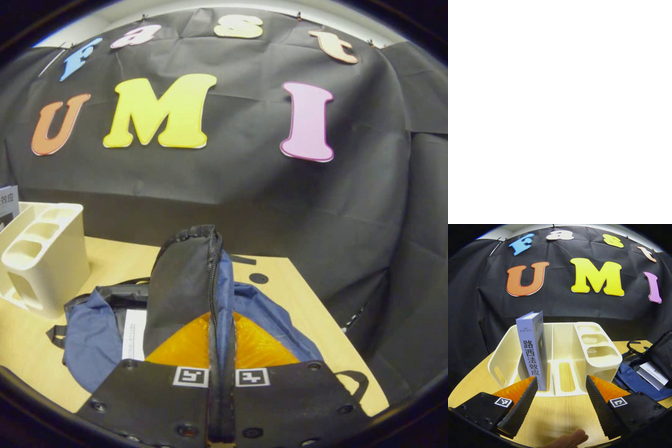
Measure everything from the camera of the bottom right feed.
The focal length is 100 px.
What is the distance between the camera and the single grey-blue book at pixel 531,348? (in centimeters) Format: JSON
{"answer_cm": 18.2}

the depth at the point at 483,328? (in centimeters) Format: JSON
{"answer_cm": 59.0}

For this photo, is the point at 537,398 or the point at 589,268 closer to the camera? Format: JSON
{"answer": "point at 537,398"}

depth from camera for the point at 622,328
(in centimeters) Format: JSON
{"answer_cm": 55.5}

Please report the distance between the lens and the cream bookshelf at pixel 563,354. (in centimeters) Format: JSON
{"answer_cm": 40.4}

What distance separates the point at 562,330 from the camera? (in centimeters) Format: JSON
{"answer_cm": 36.4}

